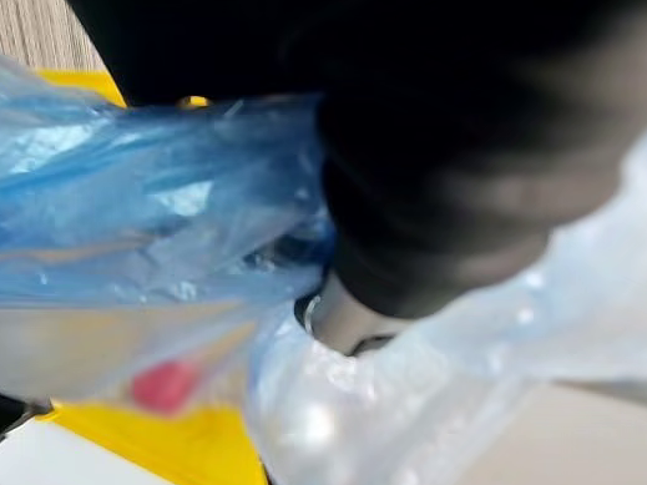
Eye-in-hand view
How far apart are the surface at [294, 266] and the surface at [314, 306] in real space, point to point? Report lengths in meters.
0.011 meters
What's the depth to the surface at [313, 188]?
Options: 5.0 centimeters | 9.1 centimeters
9.1 centimeters
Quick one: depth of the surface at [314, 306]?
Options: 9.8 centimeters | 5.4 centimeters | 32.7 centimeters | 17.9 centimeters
9.8 centimeters
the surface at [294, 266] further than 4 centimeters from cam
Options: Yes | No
Yes
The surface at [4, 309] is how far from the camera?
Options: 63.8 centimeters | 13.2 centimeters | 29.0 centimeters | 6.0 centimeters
13.2 centimeters
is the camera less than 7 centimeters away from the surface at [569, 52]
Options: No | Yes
Yes
